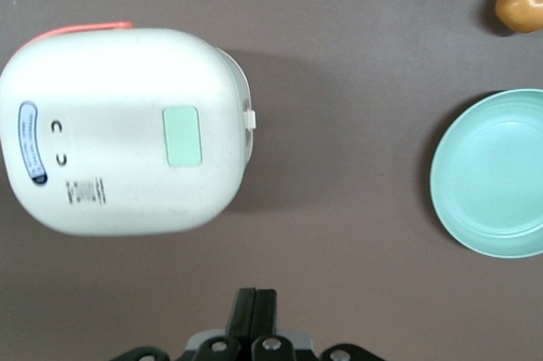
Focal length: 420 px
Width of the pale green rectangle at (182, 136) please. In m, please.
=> 0.026
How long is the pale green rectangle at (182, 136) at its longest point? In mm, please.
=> 45
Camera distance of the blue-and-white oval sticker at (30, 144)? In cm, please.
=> 30.7
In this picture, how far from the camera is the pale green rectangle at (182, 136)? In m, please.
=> 0.305
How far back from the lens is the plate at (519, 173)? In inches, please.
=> 18.9
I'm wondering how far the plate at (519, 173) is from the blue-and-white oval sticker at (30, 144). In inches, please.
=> 19.5
